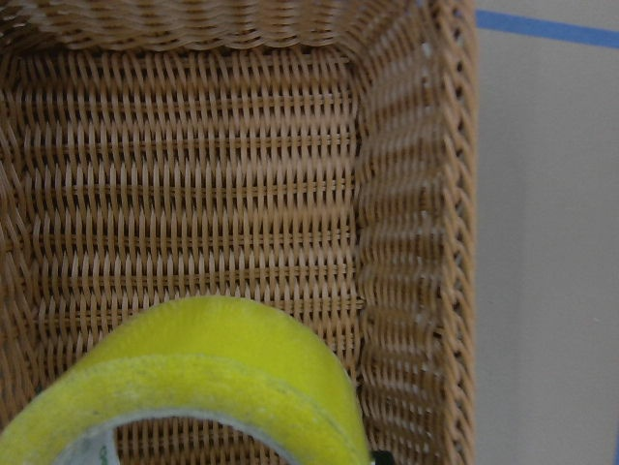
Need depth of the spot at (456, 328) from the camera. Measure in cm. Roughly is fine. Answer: 20 centimeters
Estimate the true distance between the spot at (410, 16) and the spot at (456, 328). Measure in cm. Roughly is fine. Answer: 14 centimeters
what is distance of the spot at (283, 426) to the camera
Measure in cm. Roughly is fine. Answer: 11 centimeters
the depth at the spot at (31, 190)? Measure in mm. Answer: 232 millimeters
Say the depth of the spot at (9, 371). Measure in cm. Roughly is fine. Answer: 22 centimeters
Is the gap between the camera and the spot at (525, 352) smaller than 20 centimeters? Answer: no
